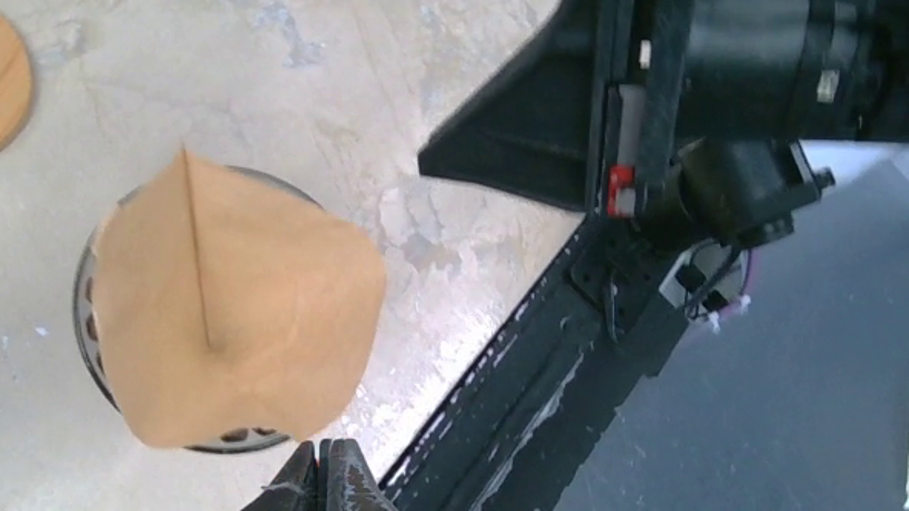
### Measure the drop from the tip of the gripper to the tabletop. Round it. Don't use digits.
Twelve inches

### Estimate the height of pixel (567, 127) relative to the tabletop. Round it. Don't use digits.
Ten inches

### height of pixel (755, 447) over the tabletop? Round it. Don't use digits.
Zero inches

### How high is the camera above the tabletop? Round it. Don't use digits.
Seventeen inches

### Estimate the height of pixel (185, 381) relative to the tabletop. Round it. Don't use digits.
Nine inches

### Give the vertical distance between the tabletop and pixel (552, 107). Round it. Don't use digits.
Ten inches

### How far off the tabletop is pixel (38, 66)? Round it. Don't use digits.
Zero inches

